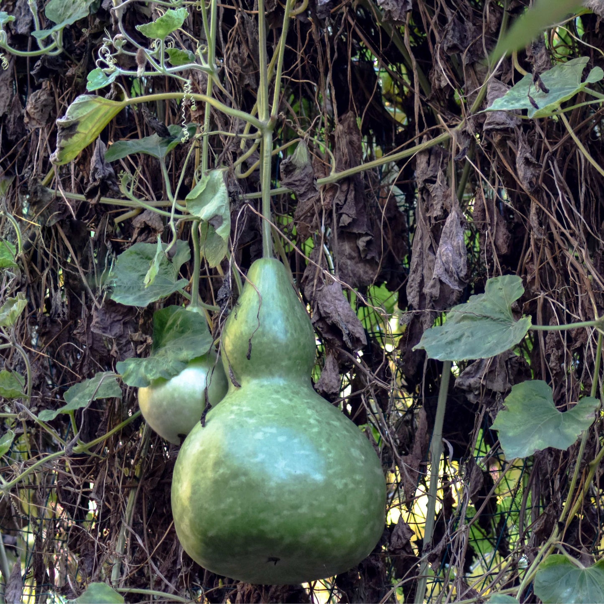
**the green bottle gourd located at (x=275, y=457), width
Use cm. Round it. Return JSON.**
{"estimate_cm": 18}

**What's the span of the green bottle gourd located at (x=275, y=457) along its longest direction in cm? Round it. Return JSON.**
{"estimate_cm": 30}

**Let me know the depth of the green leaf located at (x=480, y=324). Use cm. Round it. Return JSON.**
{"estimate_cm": 105}

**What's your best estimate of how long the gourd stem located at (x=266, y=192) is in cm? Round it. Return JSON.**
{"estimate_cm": 13}

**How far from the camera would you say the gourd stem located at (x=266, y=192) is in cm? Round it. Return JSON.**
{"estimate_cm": 109}

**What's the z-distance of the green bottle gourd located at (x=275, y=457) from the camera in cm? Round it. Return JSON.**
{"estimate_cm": 96}

